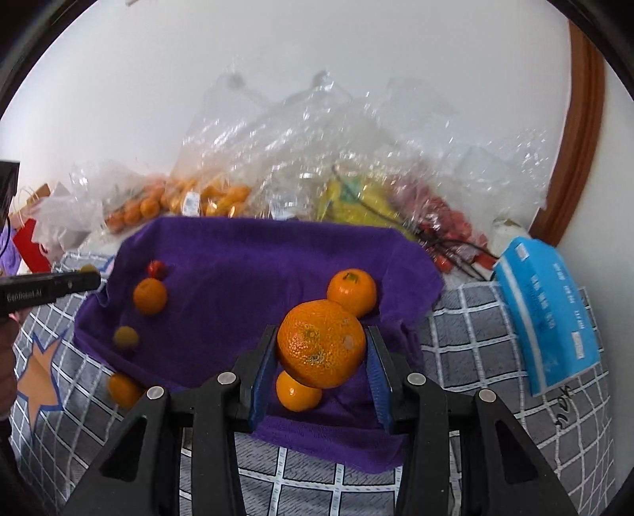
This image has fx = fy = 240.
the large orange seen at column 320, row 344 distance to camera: 9.8 cm
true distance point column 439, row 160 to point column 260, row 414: 35.4 cm
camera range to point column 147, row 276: 25.7 cm
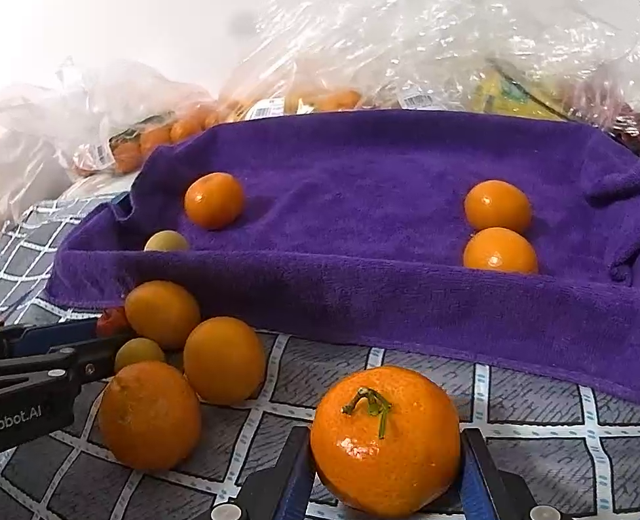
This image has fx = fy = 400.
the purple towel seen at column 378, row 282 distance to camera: 15.0 cm
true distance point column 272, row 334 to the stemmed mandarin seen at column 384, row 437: 9.5 cm
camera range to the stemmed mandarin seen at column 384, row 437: 9.1 cm
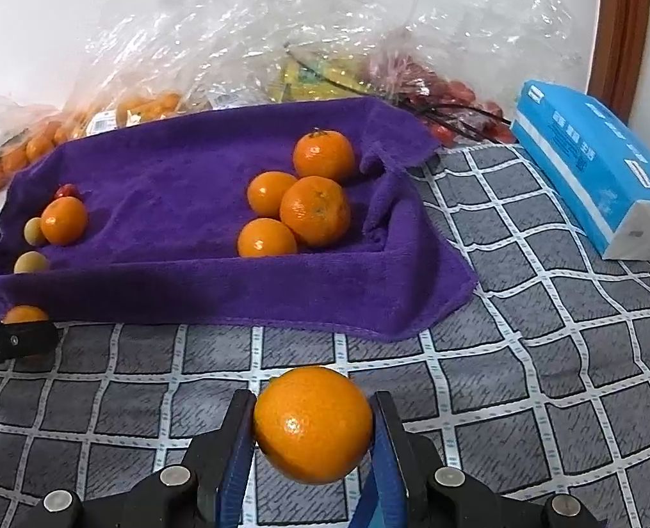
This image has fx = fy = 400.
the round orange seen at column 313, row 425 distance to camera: 9.5 cm
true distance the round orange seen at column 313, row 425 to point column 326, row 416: 0.4 cm
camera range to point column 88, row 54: 35.6 cm
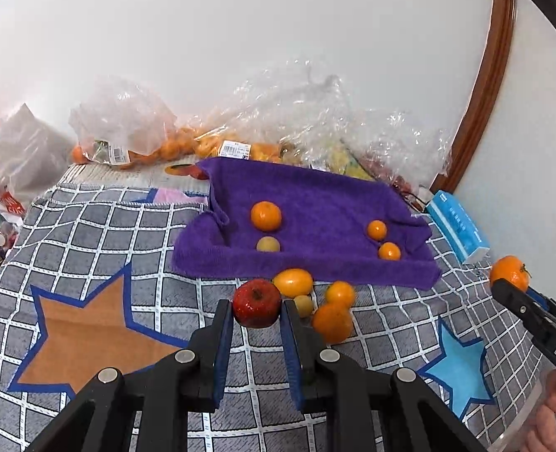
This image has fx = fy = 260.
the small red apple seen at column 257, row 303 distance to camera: 11.0 cm
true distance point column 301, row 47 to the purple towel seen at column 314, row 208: 33.0 cm
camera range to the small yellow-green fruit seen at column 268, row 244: 28.9 cm
